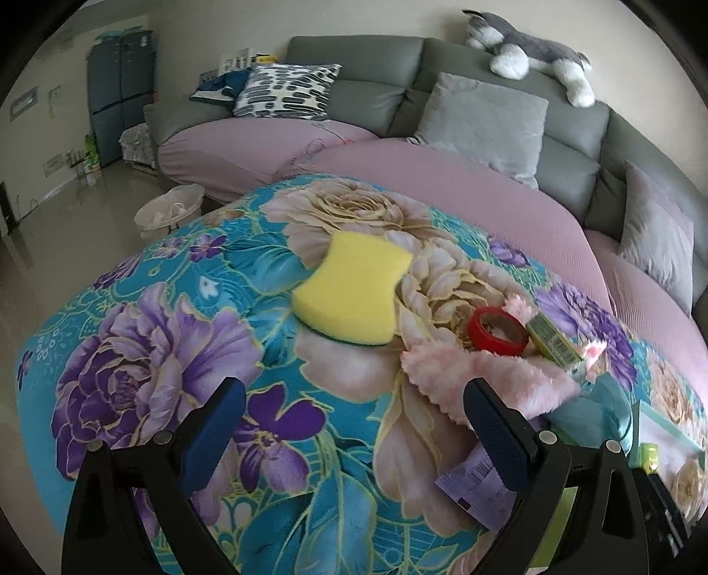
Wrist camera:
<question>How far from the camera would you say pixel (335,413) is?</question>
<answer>About 167 millimeters.</answer>
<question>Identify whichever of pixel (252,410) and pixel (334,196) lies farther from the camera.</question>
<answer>Pixel (334,196) is deeper.</answer>
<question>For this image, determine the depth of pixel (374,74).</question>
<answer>Somewhere near 835 millimeters.</answer>
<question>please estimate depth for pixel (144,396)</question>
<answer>Looks like 145 millimeters.</answer>
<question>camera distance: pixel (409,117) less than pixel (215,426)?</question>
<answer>no</answer>
